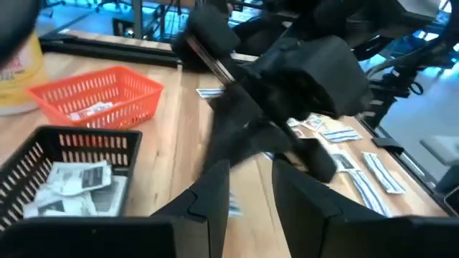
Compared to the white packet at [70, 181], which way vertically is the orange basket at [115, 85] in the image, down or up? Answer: Up
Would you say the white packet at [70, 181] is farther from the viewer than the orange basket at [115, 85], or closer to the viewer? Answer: Closer
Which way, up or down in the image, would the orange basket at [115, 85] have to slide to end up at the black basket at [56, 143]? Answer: Down
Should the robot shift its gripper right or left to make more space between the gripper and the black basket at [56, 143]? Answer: Right
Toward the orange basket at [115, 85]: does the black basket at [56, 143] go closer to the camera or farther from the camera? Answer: Farther
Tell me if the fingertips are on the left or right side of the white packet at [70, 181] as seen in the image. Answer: Right
